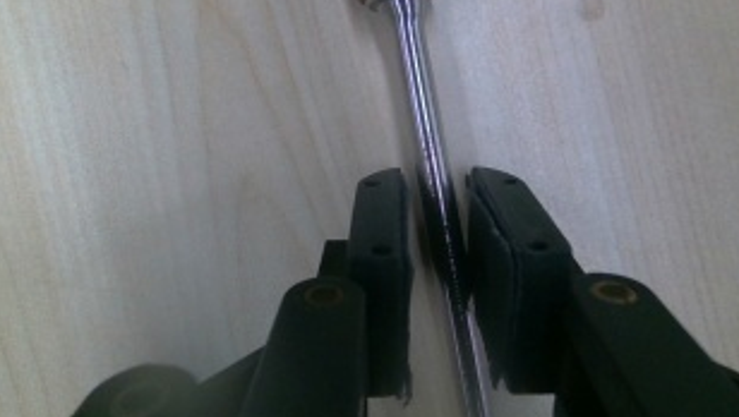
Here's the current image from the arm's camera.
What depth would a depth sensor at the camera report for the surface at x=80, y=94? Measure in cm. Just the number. 12.0
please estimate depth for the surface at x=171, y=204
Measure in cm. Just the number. 12.0
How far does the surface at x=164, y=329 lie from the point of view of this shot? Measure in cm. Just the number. 12.3
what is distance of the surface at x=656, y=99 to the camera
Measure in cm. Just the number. 10.5
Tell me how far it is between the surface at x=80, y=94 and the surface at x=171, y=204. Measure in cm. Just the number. 3.3
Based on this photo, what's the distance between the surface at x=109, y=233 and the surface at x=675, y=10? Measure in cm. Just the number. 13.3
